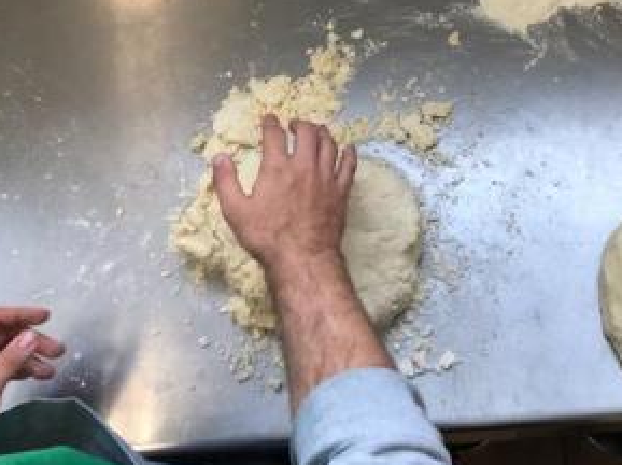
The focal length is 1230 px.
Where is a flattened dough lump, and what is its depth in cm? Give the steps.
Position in the image: (362, 246)
Endpoints: (179, 250), (420, 242)
Apparent size = √((420 − 179)² + (250 − 242)²) = 241 px
Physical size ≈ 20.2 cm
Distance from the camera = focal length × physical size / apparent size = 1230 × 20.2 / 241 = 103.1 cm
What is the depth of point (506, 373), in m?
0.999
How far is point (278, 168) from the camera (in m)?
0.967
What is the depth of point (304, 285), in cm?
92.7
